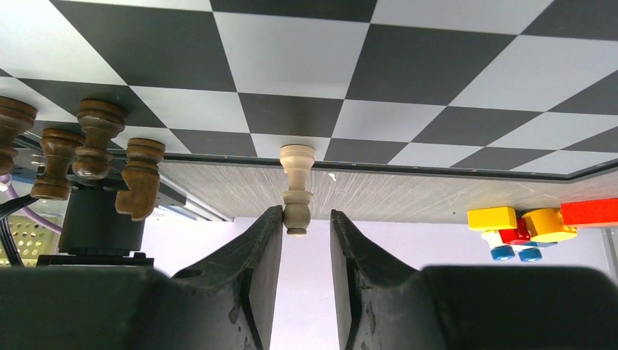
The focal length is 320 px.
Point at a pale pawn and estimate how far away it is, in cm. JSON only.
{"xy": [296, 182], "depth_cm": 14.8}
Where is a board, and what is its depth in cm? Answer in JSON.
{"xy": [291, 58], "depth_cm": 8.6}
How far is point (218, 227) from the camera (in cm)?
59.1
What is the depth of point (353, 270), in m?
0.07
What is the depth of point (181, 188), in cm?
34.5
